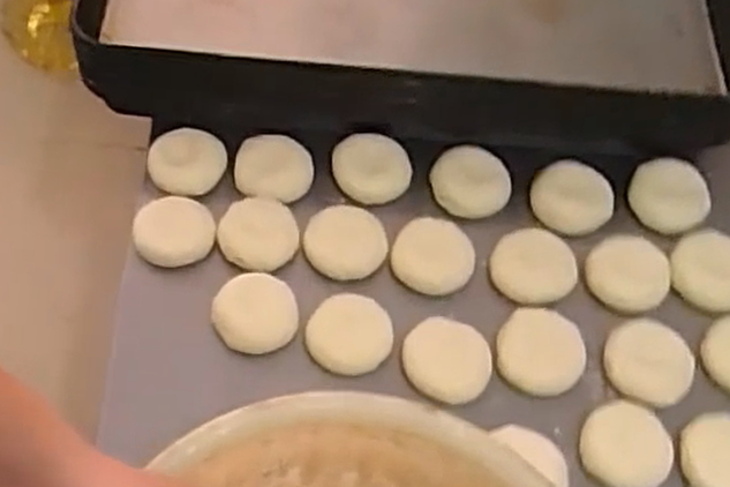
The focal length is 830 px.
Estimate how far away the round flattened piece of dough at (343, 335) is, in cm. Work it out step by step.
Opposite edges: (303, 335), (395, 335)
True size ≈ 7.6 cm
Size in pixels = 395 - 303 = 92 px
Distance = focal length × true size / size in pixels = 830 × 7.6 / 92 = 68.6 cm
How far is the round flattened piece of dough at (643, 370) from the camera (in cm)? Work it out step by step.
Opposite edges: (602, 364), (695, 364)
True size ≈ 7.7 cm
Size in pixels = 695 - 602 = 93 px
Distance = focal length × true size / size in pixels = 830 × 7.7 / 93 = 68.7 cm
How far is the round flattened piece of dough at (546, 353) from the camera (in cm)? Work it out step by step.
Opposite edges: (494, 353), (587, 353)
True size ≈ 7.6 cm
Size in pixels = 587 - 494 = 93 px
Distance = focal length × true size / size in pixels = 830 × 7.6 / 93 = 67.8 cm
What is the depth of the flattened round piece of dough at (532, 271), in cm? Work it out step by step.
Opposite edges: (487, 268), (578, 269)
True size ≈ 7.9 cm
Size in pixels = √((578 - 487)² + (269 - 268)²) = 91 px
Distance = focal length × true size / size in pixels = 830 × 7.9 / 91 = 72.1 cm
